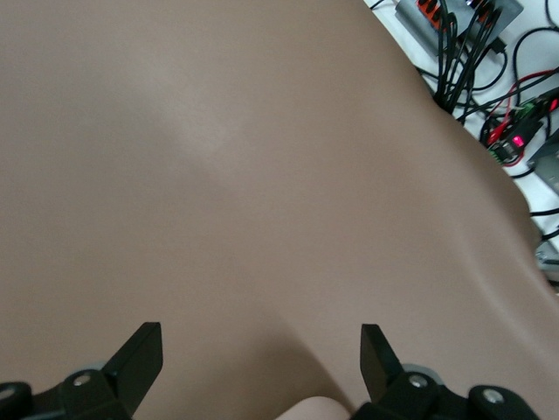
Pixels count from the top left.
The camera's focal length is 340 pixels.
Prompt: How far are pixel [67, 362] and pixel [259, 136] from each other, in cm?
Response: approx. 38.8 centimetres

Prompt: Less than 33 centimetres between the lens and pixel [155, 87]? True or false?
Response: false

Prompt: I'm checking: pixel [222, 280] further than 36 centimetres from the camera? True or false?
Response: true

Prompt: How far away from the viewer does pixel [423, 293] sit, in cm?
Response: approx. 45.9 centimetres

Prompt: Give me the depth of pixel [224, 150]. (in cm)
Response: approx. 46.4 centimetres

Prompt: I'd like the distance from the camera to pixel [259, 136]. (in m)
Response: approx. 0.467 metres

